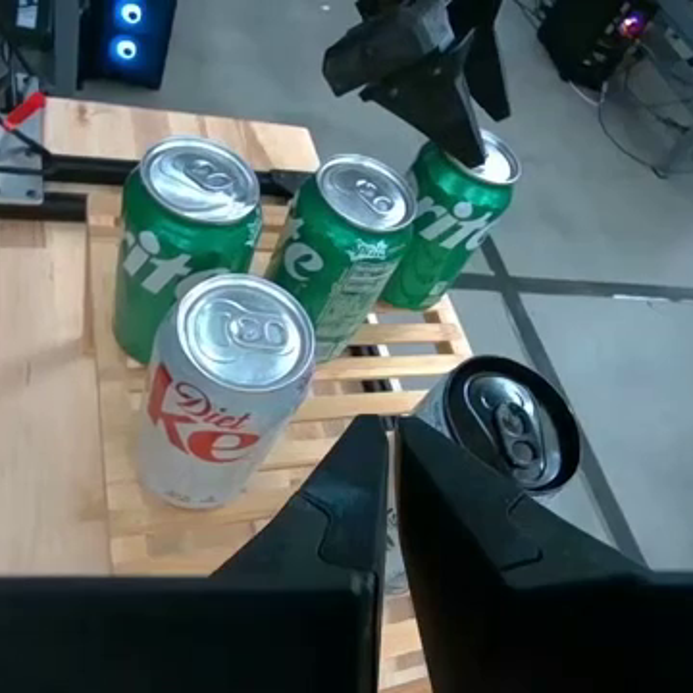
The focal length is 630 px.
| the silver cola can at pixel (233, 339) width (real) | 6 cm. |
